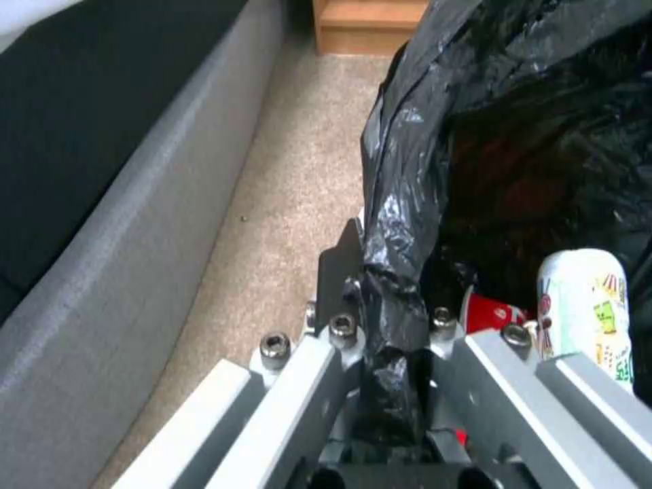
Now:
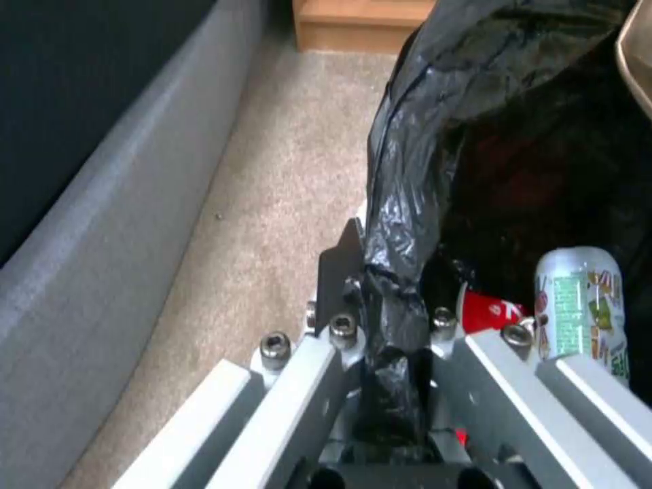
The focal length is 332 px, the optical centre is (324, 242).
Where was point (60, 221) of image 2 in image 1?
[102, 223]
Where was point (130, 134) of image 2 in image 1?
[164, 139]
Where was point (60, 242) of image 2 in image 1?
[103, 243]
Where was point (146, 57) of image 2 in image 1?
[178, 65]
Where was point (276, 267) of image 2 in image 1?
[301, 267]
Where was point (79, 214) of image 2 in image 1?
[119, 217]
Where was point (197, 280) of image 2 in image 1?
[224, 280]
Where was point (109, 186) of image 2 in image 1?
[146, 190]
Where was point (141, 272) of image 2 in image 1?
[173, 272]
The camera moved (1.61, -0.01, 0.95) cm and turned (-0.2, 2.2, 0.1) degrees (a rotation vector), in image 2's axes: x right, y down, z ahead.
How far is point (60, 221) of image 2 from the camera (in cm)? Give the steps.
In image 1: (102, 223)
Lens distortion: small
Without the rotation = (102, 223) rotated by (0.2, -2.2, -0.1) degrees = (83, 222)
Parallax in x = 83 − 60 = 23 px
Pixels from centre = 83 − 324 = -241 px
Depth = (focal length × move right − pixels from centre × move ahead) / parallax = (332 × 1.61 − (-241) × 0.95) / 23 = (534.52 − (-228.95)) / 23 = 763.47 / 23 = 33.2 cm
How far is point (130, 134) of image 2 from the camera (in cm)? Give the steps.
In image 1: (164, 139)
Lens distortion: small, but non-square pixels can throw off triangulation
Depth ≈ 39.3 cm
